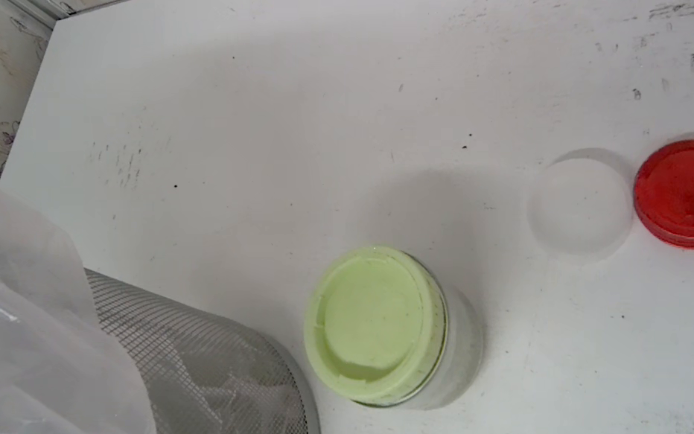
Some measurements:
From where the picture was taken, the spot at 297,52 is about 52.3 centimeters away.
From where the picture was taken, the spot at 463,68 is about 42.4 centimeters away.
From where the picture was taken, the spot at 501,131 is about 39.2 centimeters away.
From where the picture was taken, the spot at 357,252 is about 29.3 centimeters away.
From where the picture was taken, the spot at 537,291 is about 34.5 centimeters away.
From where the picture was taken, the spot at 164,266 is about 51.8 centimeters away.
